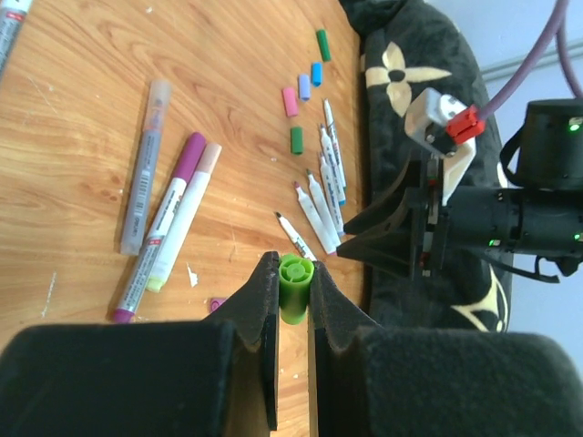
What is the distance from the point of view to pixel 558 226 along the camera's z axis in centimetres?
27.4

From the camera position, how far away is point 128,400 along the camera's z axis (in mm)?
31

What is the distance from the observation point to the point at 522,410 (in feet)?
0.100

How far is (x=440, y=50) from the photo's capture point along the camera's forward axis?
1.918 ft

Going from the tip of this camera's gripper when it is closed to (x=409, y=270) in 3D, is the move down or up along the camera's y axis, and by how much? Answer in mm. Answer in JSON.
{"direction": "down", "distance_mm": 27}

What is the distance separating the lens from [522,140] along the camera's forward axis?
27.6 cm

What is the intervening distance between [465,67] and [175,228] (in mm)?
564

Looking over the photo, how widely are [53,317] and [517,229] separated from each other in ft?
1.055

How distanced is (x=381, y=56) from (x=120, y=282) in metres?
0.571

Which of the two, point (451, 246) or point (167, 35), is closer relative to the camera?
point (167, 35)

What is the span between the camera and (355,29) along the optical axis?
65.0 centimetres

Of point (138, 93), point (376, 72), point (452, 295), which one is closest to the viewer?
point (138, 93)

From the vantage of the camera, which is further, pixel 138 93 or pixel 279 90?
pixel 279 90

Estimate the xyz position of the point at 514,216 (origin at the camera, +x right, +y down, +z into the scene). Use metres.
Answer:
(0.174, -0.004, 0.283)

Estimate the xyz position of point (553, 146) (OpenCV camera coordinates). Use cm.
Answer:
(18.8, -5.5, 25.7)

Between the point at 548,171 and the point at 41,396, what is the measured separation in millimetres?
319

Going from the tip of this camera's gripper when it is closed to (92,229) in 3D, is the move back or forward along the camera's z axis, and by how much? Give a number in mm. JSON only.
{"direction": "forward", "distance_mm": 47}

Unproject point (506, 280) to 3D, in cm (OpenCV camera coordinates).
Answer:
(30.9, 8.8, 52.2)

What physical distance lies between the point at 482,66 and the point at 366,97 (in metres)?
0.370

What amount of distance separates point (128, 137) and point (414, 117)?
19.8 centimetres

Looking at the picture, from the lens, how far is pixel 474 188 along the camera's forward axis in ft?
0.994

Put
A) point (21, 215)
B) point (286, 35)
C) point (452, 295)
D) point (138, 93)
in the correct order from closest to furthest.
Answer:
1. point (21, 215)
2. point (138, 93)
3. point (286, 35)
4. point (452, 295)

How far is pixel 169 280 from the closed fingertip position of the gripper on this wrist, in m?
0.123

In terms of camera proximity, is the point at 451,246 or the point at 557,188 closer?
the point at 557,188

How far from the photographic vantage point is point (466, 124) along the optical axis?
0.232 meters

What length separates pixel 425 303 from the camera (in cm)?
46.6

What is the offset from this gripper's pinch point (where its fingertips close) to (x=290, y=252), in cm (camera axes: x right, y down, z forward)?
(-0.7, 1.4, 22.2)
